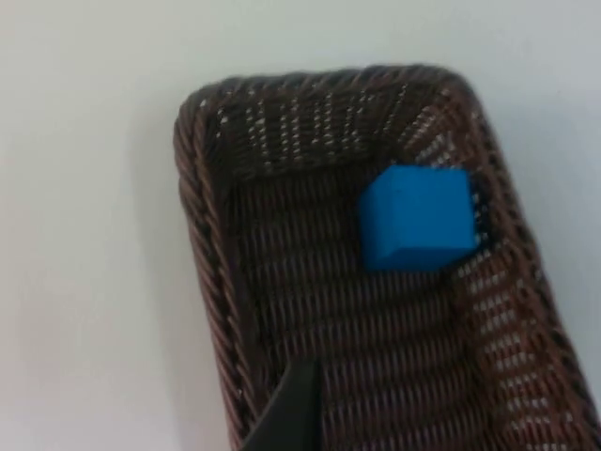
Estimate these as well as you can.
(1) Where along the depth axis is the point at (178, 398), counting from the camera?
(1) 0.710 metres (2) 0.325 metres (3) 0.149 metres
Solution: 2
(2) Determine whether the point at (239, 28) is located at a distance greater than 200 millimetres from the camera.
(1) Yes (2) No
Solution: 1
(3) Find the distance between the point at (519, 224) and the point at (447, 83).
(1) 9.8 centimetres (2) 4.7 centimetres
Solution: 1
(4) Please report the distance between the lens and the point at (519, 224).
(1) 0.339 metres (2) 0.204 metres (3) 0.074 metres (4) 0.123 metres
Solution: 1
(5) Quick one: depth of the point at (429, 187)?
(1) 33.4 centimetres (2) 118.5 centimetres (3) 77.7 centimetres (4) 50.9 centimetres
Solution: 1
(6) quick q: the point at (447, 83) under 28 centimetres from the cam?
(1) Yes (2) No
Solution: 2
